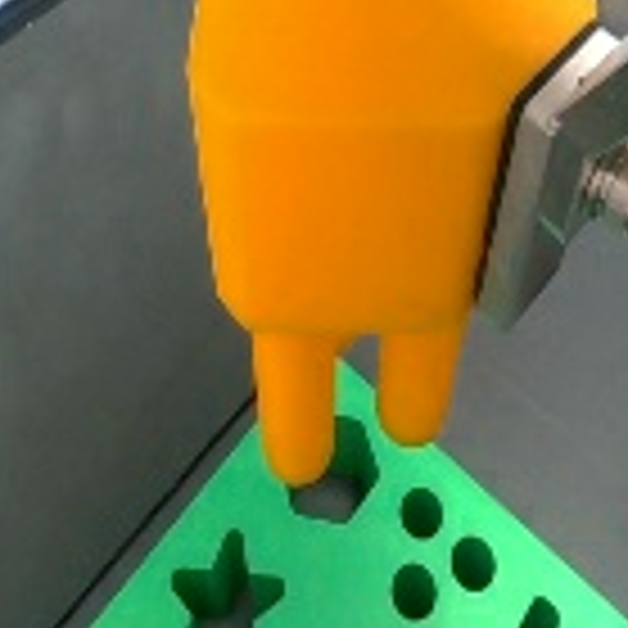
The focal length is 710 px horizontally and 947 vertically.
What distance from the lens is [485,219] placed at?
4.72 inches

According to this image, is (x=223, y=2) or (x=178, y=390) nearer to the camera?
(x=223, y=2)

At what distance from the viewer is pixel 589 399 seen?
1.462 ft

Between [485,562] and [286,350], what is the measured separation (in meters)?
0.25

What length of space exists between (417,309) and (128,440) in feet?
1.02

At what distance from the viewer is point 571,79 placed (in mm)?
106

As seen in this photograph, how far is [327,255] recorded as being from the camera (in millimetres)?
124

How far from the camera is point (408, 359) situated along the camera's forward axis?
0.17 m

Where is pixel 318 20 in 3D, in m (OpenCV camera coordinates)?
(0.001, -0.036, 0.115)

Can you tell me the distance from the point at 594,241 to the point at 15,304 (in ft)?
1.27

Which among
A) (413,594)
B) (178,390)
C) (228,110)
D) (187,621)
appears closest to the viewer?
(228,110)

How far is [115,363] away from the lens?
40.8cm

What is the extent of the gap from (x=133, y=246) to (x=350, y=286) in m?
0.31

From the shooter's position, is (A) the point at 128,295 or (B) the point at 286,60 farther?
(A) the point at 128,295

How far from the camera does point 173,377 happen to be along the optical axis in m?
0.43

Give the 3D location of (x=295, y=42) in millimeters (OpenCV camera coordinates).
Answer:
(-3, -33, 112)

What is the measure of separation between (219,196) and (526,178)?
0.164 feet

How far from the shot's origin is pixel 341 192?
0.11m

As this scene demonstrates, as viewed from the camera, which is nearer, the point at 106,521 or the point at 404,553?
the point at 404,553

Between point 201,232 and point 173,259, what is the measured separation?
2.2cm

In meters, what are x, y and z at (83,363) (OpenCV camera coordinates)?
(-0.128, 0.021, 0.399)

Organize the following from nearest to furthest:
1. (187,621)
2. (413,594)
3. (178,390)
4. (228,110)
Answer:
1. (228,110)
2. (187,621)
3. (413,594)
4. (178,390)

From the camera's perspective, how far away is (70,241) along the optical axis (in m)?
0.40
